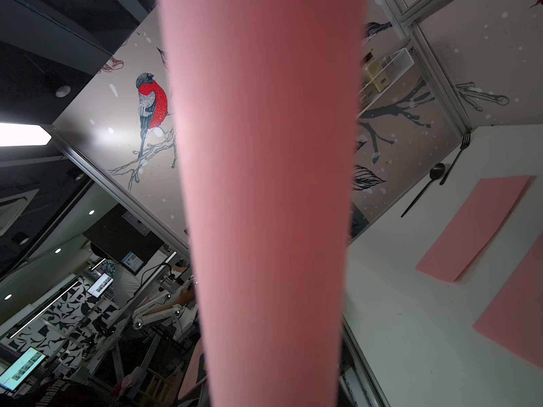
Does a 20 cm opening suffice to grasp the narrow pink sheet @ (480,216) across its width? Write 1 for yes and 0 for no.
1

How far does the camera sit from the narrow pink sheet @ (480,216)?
54.3 cm

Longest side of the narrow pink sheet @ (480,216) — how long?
30.1 cm

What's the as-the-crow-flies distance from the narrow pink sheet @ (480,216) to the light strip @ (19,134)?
113.1 cm

